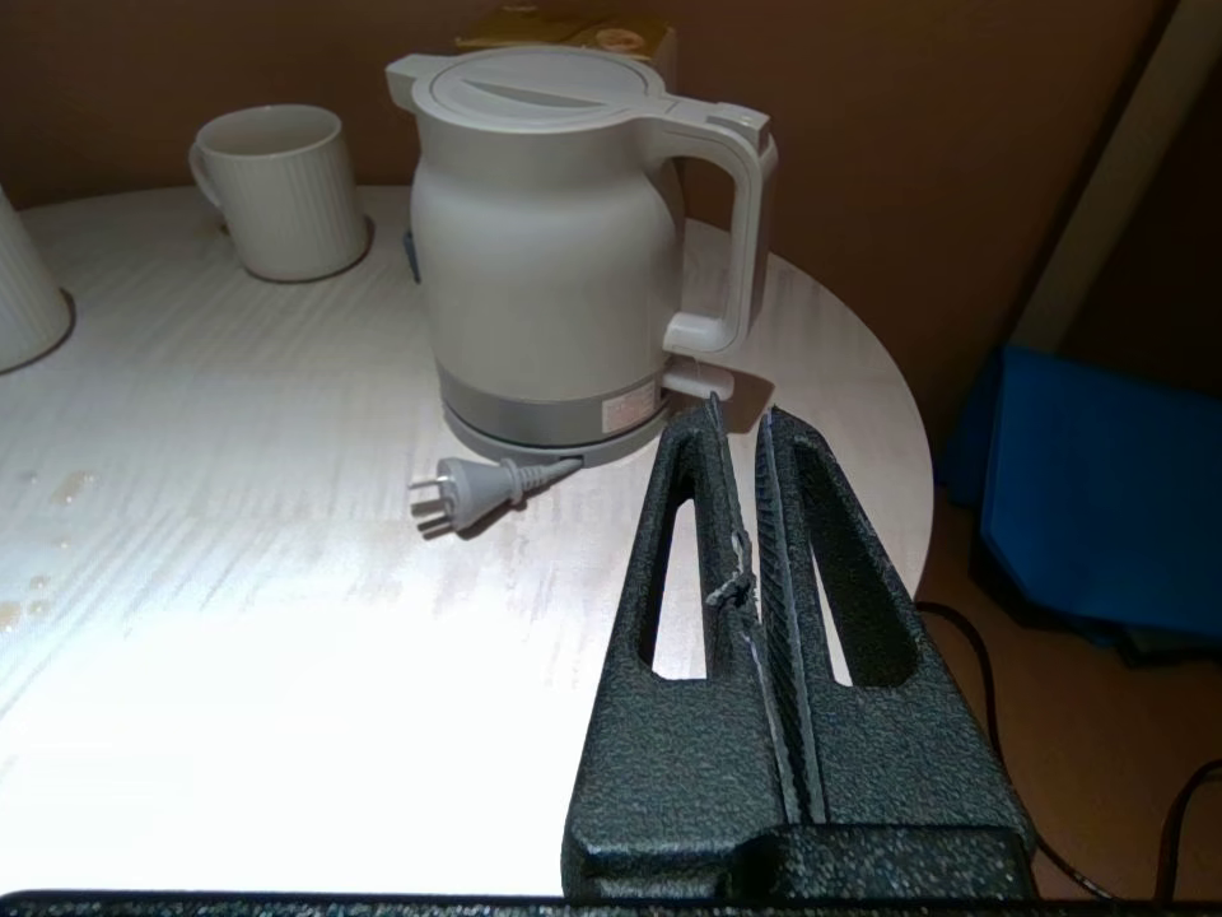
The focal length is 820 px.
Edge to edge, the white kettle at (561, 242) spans 171mm.
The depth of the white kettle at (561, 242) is 361mm.
